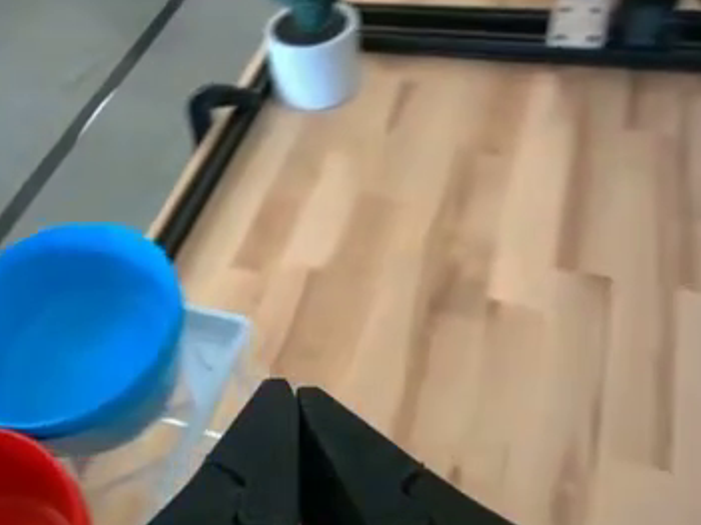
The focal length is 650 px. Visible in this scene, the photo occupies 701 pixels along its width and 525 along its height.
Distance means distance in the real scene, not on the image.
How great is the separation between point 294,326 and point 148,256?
0.219m

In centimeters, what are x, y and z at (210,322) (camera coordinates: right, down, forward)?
(-7.7, 3.3, 34.6)

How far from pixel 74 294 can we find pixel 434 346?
0.278 m

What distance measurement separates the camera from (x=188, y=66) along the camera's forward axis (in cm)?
240.5

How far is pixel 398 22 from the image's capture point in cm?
79.9

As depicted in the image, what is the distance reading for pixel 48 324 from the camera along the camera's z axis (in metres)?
0.336

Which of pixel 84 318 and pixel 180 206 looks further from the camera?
pixel 180 206

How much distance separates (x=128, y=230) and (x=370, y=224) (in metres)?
0.304

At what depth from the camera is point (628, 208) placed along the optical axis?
1.948 feet

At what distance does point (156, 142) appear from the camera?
2.113m

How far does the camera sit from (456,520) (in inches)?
2.54

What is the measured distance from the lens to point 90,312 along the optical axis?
1.140ft

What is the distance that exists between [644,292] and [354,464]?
1.673 feet

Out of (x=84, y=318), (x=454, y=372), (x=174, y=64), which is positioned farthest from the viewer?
(x=174, y=64)

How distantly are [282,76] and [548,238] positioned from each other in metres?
0.318

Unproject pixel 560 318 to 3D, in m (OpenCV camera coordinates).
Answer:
(0.156, 0.044, 0.523)

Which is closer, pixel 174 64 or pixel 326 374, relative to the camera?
pixel 326 374

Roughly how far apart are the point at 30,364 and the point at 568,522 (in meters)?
0.340

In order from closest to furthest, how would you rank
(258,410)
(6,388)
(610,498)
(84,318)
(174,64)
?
(258,410) < (6,388) < (84,318) < (610,498) < (174,64)

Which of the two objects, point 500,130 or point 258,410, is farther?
point 500,130

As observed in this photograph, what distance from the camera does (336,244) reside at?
1.918 ft

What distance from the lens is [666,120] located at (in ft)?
2.173

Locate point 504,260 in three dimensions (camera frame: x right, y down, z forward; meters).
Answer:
(0.124, -0.001, 0.563)
